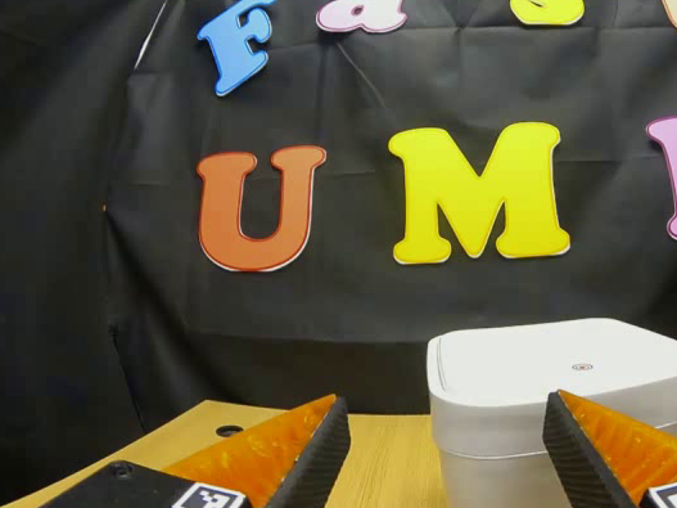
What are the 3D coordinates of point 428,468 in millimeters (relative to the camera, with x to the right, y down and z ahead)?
(102, 343, 494)

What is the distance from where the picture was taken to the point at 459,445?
19.7 cm

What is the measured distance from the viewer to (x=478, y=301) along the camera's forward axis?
68.2 centimetres

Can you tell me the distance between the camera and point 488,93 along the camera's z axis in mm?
697

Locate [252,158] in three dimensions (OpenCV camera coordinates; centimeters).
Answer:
(-18.8, -21.9, 83.1)

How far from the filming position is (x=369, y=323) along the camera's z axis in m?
0.720

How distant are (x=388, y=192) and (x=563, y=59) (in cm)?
48.2

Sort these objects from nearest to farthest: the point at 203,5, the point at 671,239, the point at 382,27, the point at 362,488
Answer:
the point at 362,488 < the point at 671,239 < the point at 382,27 < the point at 203,5

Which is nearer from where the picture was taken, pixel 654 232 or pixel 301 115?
pixel 654 232

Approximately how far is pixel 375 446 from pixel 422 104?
0.694 m

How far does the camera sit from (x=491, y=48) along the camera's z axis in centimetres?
69.5

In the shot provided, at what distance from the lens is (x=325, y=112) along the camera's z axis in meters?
0.795

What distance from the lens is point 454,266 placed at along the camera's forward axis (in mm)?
698

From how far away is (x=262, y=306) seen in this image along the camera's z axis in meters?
0.771

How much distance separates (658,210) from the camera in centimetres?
56.9

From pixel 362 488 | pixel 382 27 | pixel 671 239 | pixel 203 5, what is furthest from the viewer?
pixel 203 5

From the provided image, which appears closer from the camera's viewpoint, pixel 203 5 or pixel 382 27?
pixel 382 27

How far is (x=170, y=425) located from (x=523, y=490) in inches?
26.15

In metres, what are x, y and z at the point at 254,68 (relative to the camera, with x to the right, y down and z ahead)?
(-0.216, -0.461, 0.837)

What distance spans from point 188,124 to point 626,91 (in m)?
0.961

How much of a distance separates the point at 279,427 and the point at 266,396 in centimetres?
70.5

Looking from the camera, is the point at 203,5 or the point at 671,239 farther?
the point at 203,5

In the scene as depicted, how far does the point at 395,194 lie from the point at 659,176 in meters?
0.509
